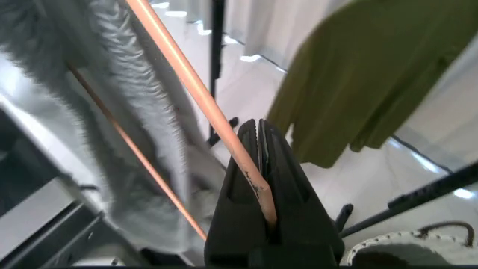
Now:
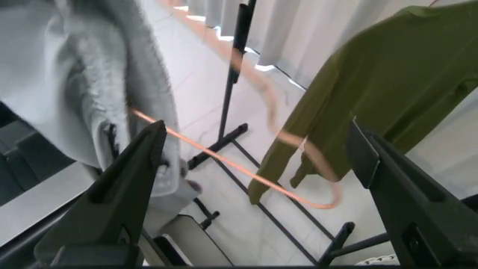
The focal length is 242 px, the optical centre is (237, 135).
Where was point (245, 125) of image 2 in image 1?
[235, 118]
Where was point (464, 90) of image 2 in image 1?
[444, 64]
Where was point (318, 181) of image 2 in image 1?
[312, 169]
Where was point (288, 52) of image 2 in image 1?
[272, 40]
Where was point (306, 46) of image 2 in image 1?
[289, 32]
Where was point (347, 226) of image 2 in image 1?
[346, 208]
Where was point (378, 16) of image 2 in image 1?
out of view
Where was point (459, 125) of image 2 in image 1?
[448, 97]
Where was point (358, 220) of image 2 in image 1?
[355, 201]
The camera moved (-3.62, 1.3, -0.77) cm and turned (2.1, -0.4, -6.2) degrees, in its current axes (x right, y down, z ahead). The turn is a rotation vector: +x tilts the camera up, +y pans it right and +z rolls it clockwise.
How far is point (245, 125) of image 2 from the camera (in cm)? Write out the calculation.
Same point in image 1: (235, 118)
Lens distortion: small
With the camera's turn undone = (235, 118) rotated by (-2.1, 0.4, 6.2) degrees = (238, 127)
Disparity in x = 238 − 245 = -7 px, too small to triangulate
Estimated depth ≈ 134.8 cm
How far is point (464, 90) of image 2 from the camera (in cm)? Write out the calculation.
Same point in image 1: (444, 64)
Lens distortion: too large to triangulate
Estimated depth ≈ 55.5 cm
